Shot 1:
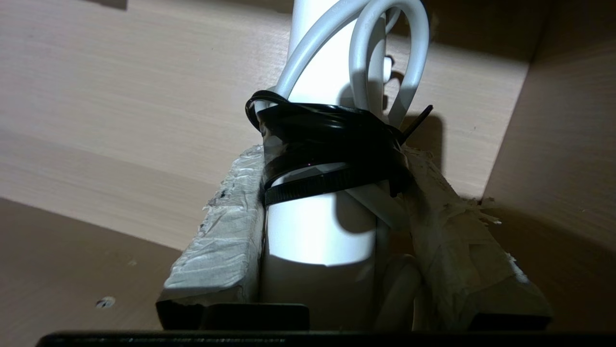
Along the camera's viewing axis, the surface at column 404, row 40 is 7 inches out.
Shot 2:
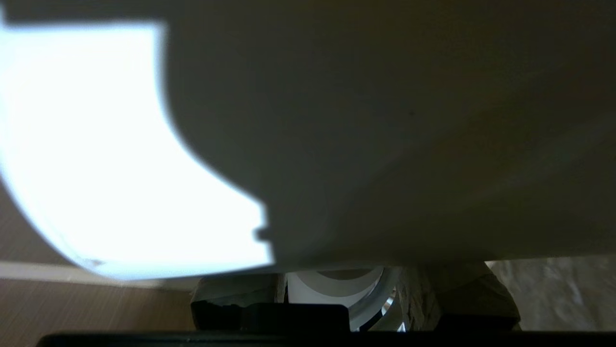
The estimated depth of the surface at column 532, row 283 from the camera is 12 inches.
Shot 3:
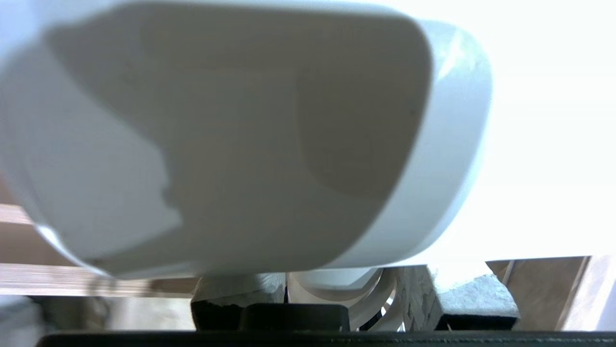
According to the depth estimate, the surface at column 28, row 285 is 10 inches from the camera.
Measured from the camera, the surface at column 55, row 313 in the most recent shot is 20 inches away.
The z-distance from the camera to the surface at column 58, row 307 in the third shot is 20 inches.
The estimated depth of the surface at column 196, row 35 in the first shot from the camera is 8 inches.
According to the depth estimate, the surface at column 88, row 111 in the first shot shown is 9 inches from the camera.
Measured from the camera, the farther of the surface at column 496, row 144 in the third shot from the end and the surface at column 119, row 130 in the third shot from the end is the surface at column 119, row 130 in the third shot from the end.
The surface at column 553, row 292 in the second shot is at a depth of 11 inches.
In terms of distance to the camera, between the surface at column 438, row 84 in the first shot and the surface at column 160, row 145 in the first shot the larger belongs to the surface at column 160, row 145 in the first shot.
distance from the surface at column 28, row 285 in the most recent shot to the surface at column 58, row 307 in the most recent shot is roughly 14 inches
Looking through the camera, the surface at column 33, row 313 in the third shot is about 19 inches away.
